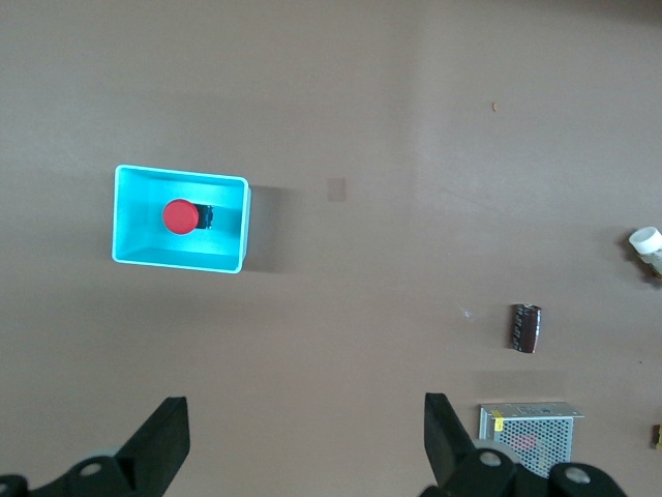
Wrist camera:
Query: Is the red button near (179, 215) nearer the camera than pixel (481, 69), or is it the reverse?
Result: the red button near (179, 215)
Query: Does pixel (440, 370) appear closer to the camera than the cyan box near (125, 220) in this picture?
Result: nope
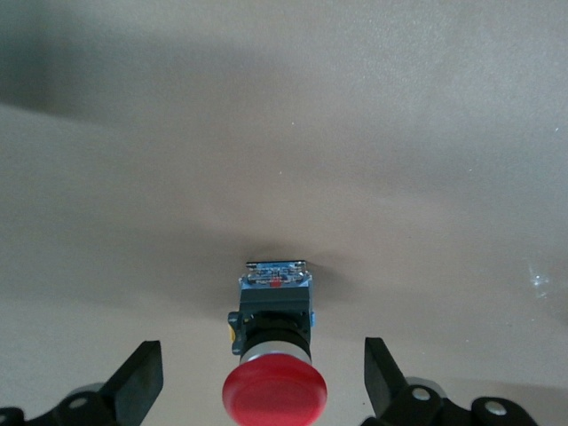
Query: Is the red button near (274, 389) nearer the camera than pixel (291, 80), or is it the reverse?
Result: the red button near (274, 389)
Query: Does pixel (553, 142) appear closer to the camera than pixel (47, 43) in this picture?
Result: nope
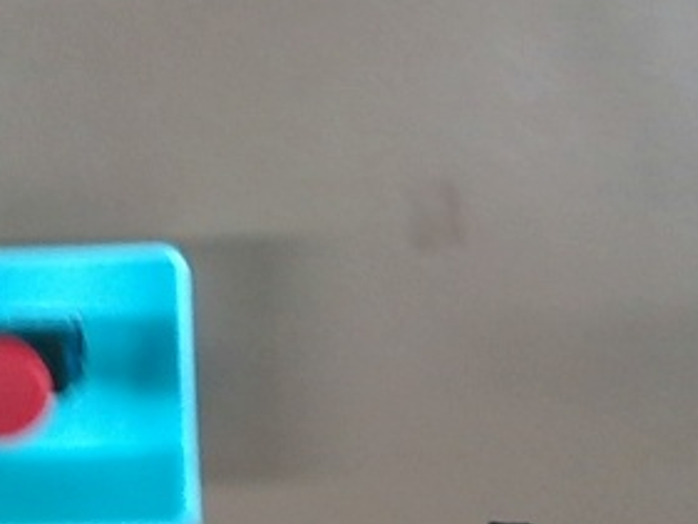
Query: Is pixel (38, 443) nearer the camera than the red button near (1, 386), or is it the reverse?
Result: the red button near (1, 386)
